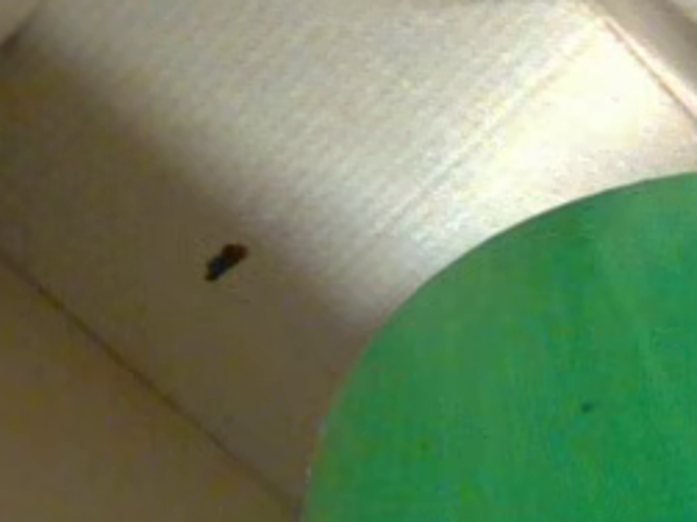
How far is it from point (29,195) over to point (162,26)? Measure in millimetres. -> About 50 millimeters, straight-line.
How far are point (156,306) and point (190,70) from each other? Measure in millimetres. -> My estimate is 55 millimeters.
Is point (29,195) nearer than 300 millimeters to the camera or not? Write 1 for yes and 0 for no. -> 1
Depth of point (156,306) from the viewer? Measure in millimetres. -> Estimated at 208 millimeters.
Is point (295,345) nearer than 100 millimeters to the camera or not? Write 1 for yes and 0 for no. -> 0
Give me the depth of point (526,40). Measure in millimetres. -> It's 183 millimeters away.
What's the distance from my viewpoint to point (56,129)? Measure in millimetres. -> Its depth is about 194 millimeters.
